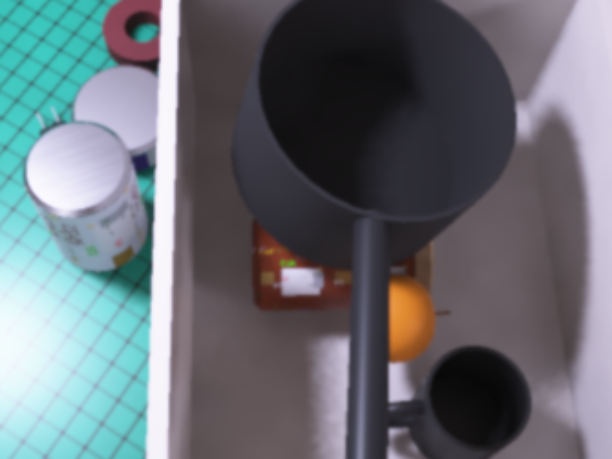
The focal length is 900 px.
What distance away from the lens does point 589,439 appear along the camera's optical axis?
2.087 feet

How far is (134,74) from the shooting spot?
727 mm

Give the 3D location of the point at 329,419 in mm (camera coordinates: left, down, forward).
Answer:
(-17, 138, 656)

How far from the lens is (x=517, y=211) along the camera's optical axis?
730mm

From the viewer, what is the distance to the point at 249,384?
26.12 inches

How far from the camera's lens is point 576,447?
657mm

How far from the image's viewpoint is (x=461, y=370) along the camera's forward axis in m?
0.651

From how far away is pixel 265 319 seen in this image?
684mm

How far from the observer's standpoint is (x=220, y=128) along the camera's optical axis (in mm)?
748

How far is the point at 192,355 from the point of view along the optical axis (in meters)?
0.670
